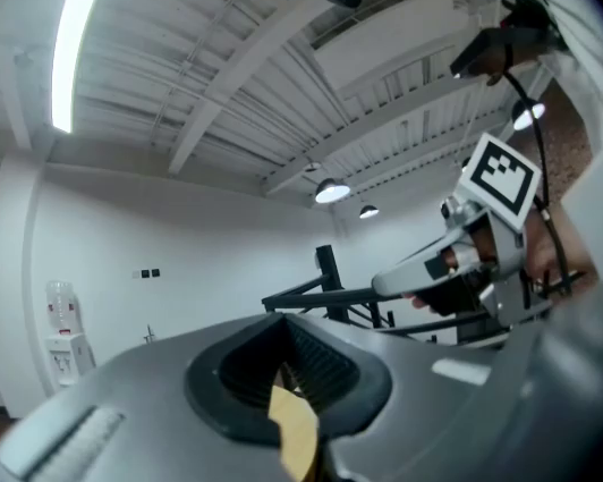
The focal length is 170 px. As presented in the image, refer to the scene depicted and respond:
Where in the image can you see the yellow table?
(295,436)

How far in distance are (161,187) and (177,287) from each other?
48.85 inches

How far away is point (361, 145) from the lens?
2728 millimetres

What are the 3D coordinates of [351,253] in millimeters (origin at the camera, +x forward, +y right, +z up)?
(5429, 1613, -401)

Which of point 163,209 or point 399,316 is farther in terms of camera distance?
point 399,316

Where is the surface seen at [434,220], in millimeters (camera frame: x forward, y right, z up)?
(4091, 3606, 505)

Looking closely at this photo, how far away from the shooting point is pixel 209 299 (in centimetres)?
185.7

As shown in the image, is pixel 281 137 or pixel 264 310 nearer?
pixel 281 137

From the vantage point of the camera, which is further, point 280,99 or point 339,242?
point 339,242

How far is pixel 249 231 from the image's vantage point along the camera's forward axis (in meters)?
2.663

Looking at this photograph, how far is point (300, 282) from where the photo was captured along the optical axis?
3438 mm

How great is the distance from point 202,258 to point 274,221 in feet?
5.329

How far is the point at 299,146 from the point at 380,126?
118.2 centimetres

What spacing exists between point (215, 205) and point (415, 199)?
194.01 inches

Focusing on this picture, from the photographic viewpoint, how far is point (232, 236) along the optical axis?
7.788ft

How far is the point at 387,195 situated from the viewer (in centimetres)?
475.3

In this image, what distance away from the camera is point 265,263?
2780 mm

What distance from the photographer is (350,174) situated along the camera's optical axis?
3752 mm
